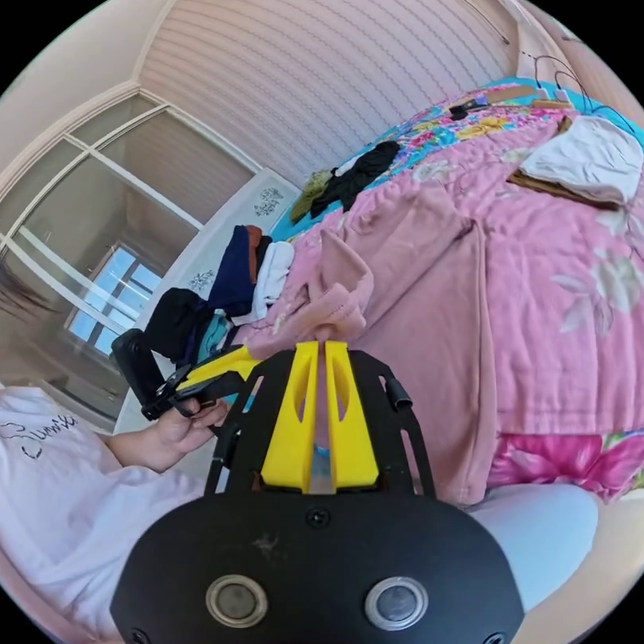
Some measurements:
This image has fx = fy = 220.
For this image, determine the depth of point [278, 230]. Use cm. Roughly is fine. Approximately 162 cm.
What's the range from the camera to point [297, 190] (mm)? Approximately 1970 mm.
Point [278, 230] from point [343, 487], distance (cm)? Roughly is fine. Approximately 177 cm.
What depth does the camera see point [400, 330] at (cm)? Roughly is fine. Approximately 32 cm.
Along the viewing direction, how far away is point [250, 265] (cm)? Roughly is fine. Approximately 78 cm.
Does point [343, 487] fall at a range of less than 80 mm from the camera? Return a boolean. True
